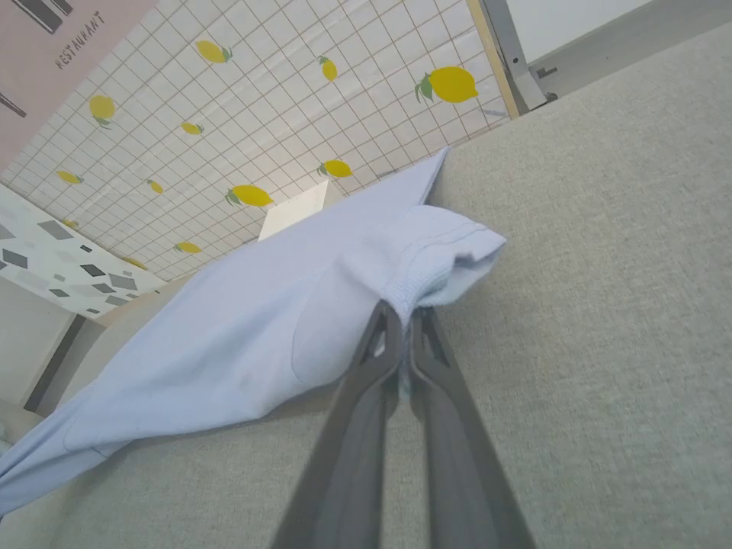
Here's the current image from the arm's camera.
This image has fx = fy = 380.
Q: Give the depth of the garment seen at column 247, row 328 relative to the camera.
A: 266 mm
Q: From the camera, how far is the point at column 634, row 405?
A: 151 mm
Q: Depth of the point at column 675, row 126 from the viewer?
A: 223 mm
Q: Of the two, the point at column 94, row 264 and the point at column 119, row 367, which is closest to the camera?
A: the point at column 119, row 367
